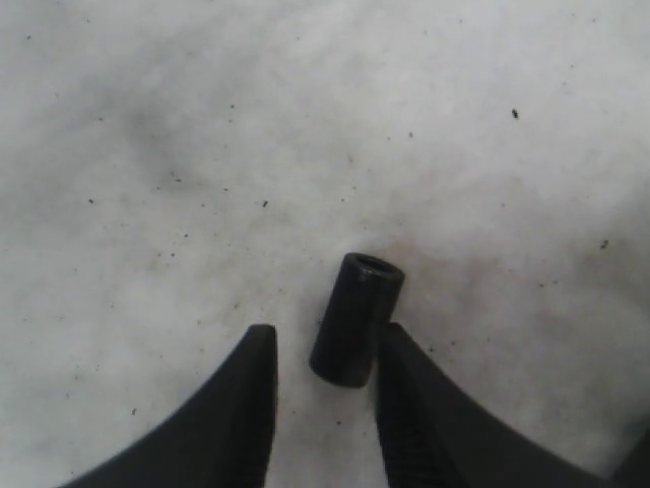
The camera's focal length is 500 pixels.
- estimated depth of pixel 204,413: 8 cm
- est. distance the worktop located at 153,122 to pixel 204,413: 10 cm
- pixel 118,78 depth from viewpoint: 15 cm
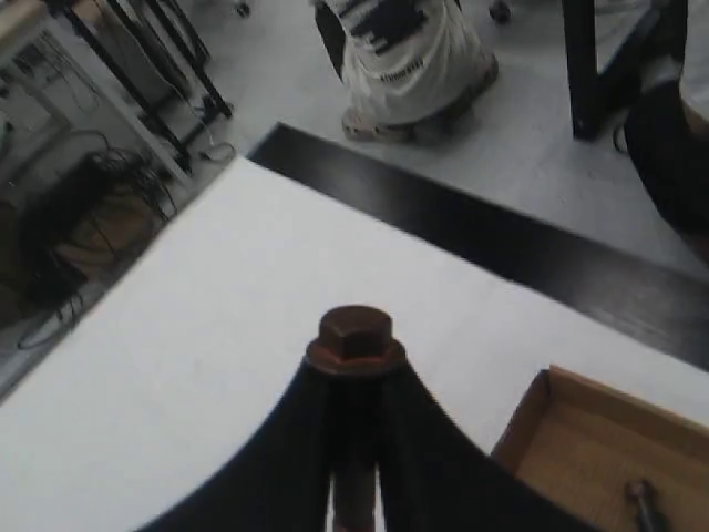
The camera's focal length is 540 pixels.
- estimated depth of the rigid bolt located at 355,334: 10 cm
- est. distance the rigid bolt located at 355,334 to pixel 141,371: 56 cm
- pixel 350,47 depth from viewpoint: 142 cm
